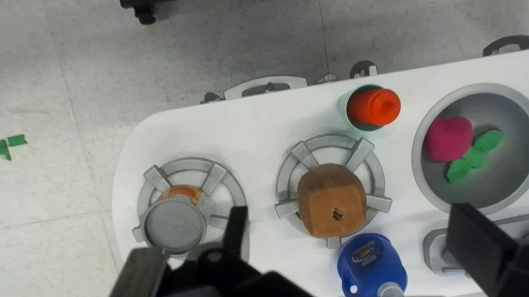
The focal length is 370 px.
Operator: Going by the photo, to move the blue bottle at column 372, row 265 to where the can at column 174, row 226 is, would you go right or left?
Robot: left
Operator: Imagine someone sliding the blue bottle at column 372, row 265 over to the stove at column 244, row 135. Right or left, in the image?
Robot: left
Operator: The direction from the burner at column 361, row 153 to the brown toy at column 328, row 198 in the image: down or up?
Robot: down
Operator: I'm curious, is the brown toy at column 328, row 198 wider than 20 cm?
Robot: no
